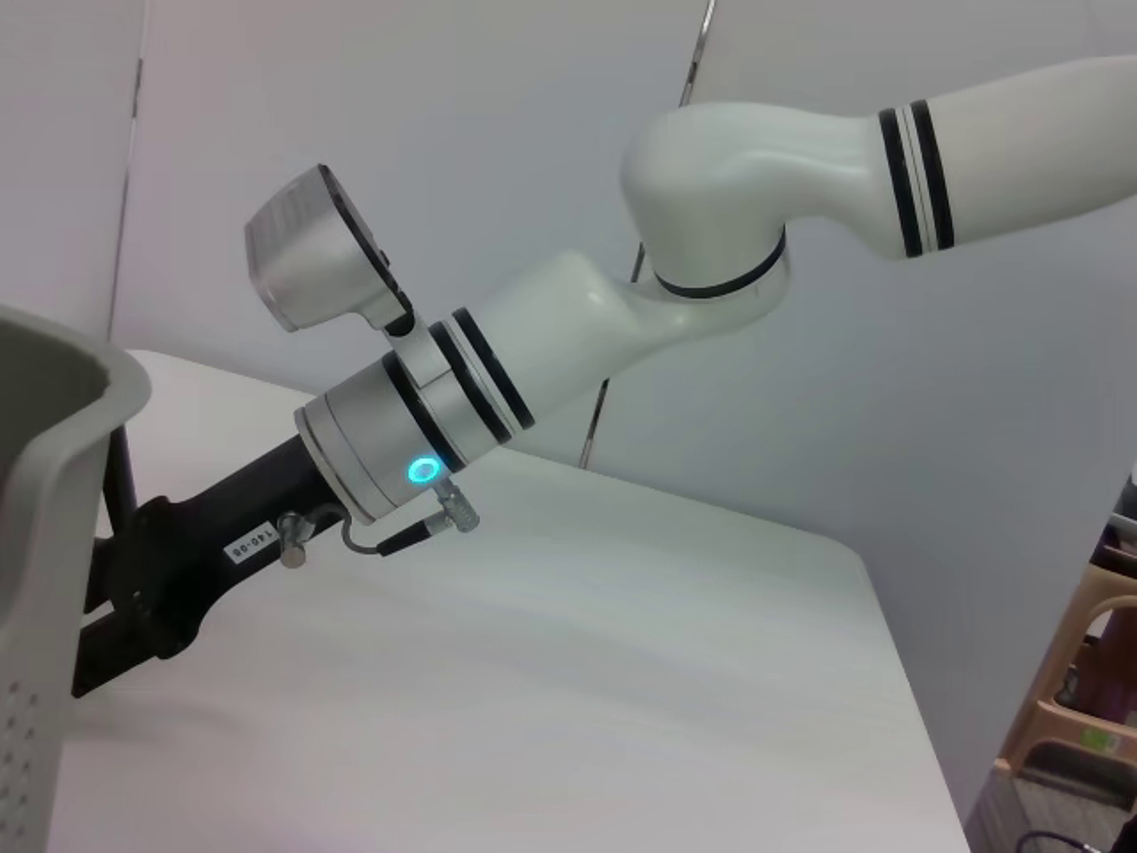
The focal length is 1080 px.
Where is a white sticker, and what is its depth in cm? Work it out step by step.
Pixel: (258, 537)
Edge pixels: (229, 557), (274, 529)
Apparent span = √((274 - 229)² + (557 - 529)²) = 53 px
Physical span ≈ 2.0 cm
Depth = focal length · physical span / apparent span = 1080 · 2.0 / 53 = 40.8 cm
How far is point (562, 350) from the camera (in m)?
0.419
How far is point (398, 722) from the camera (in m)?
0.478
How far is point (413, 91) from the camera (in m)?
0.766
